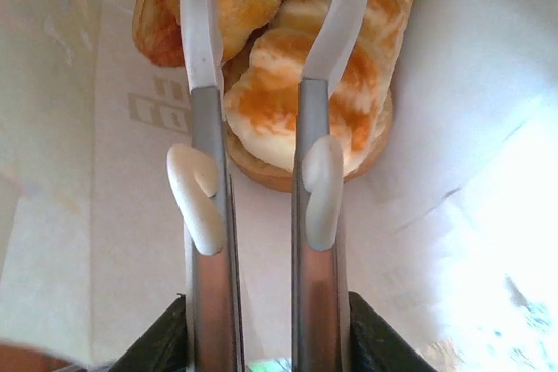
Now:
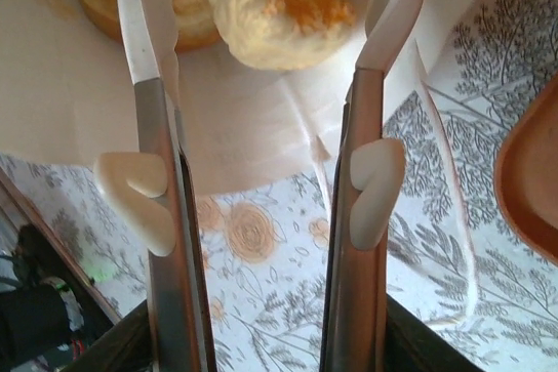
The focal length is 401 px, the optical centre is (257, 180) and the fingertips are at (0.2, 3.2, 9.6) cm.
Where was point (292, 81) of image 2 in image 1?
[459, 202]
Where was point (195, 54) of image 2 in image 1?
[349, 184]
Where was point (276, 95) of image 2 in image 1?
[444, 221]
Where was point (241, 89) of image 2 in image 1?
[403, 217]
